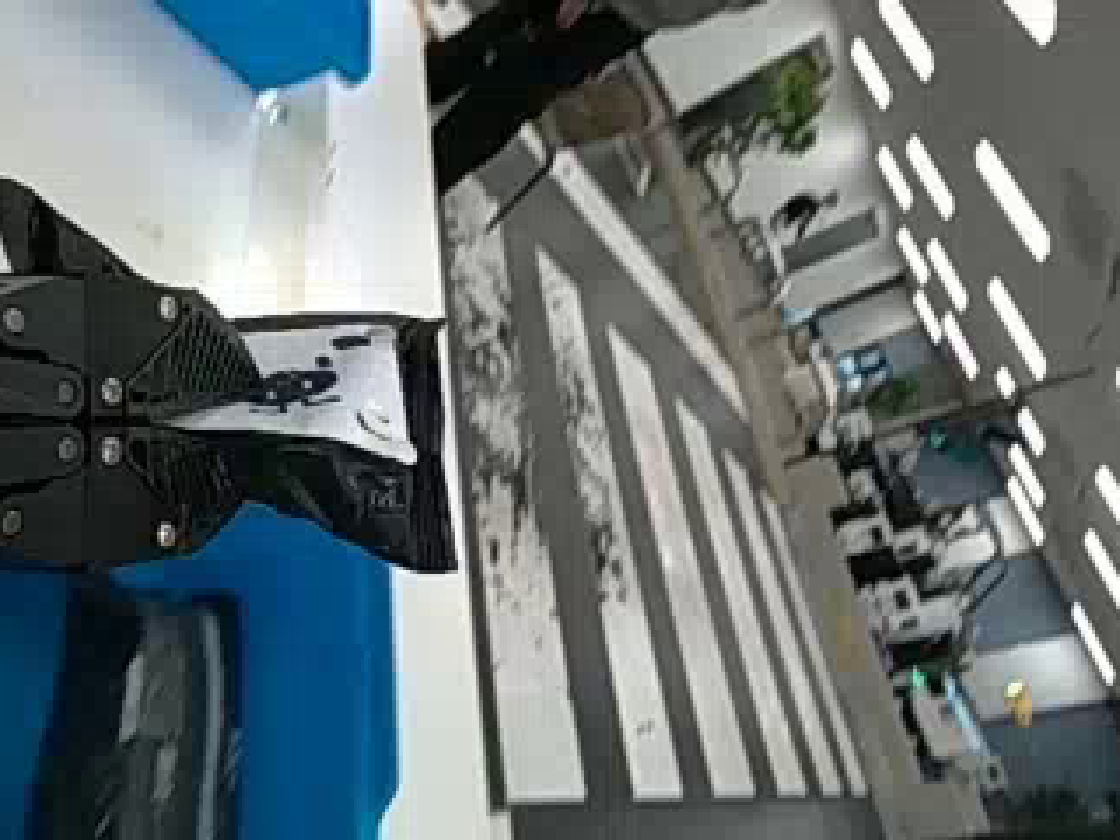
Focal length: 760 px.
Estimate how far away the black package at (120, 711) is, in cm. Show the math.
True size: about 6.3 cm
Opposite edges: (54, 709), (235, 716)
Apparent size = sqrt((235 - 54)^2 + (716 - 709)^2) = 181 px
Distance = focal length * true size / apparent size = 760 * 6.3 / 181 = 26.5 cm
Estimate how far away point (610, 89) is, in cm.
270.3
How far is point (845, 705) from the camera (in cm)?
555.8
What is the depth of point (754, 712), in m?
3.593
